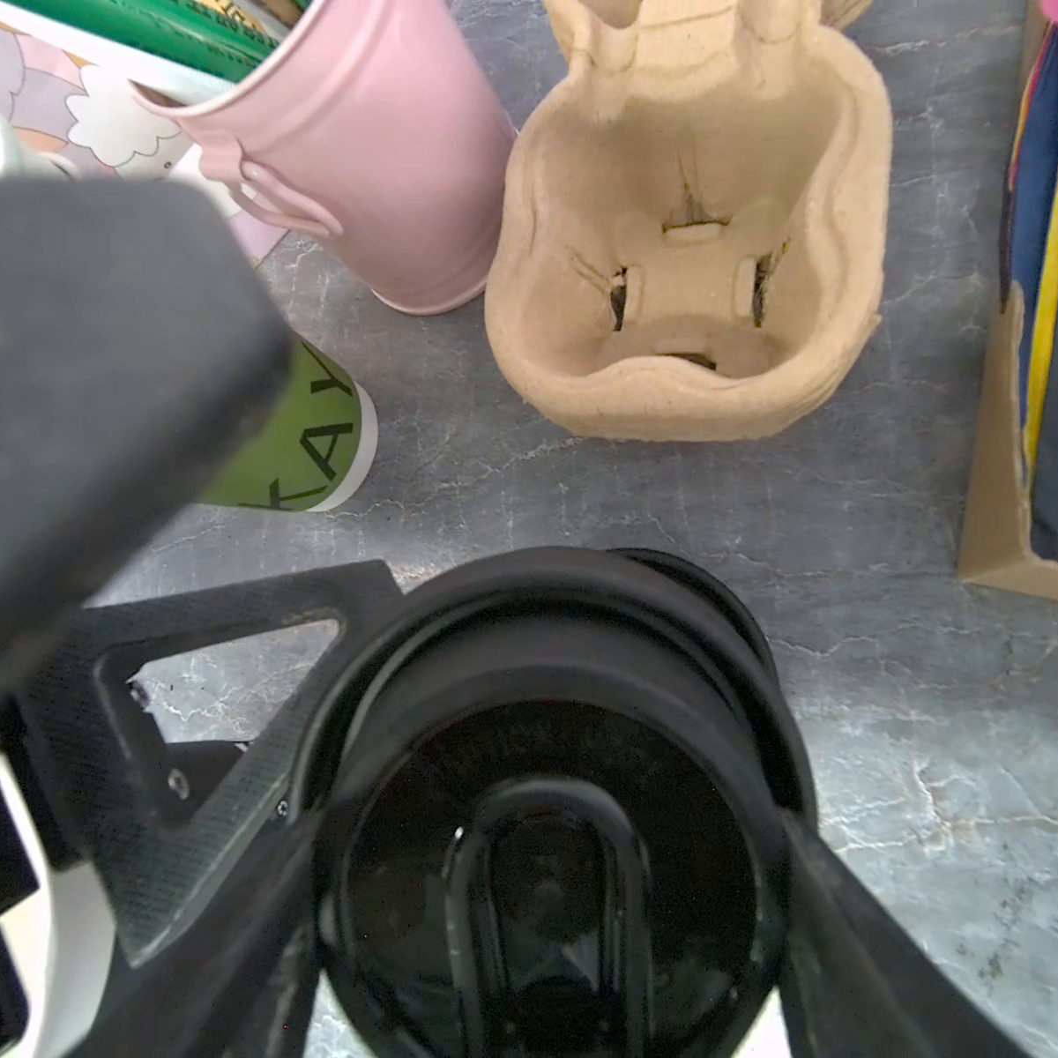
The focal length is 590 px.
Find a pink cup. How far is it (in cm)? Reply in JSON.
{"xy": [368, 130], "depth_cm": 17.8}
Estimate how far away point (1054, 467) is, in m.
0.13
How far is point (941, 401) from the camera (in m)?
0.18
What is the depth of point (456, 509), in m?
0.24
